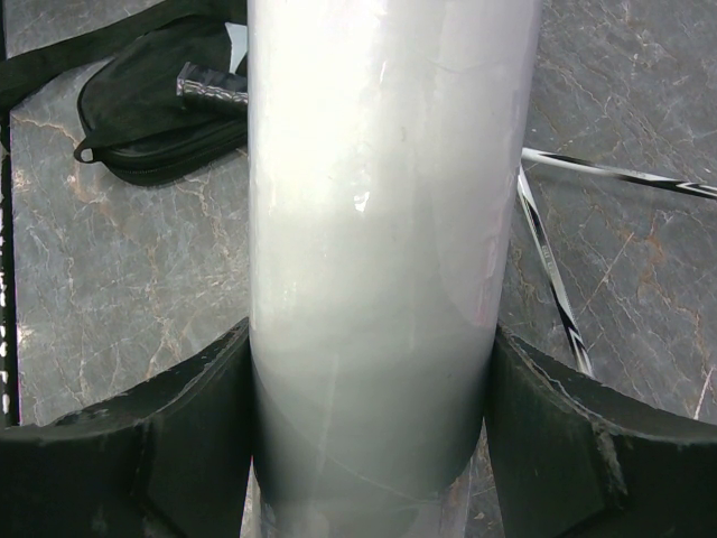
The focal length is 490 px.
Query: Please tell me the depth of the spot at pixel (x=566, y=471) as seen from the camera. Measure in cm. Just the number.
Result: 7.6
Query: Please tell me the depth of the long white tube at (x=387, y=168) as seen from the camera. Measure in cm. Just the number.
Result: 8.8
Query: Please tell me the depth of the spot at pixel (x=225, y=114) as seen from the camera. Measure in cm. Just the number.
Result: 32.4
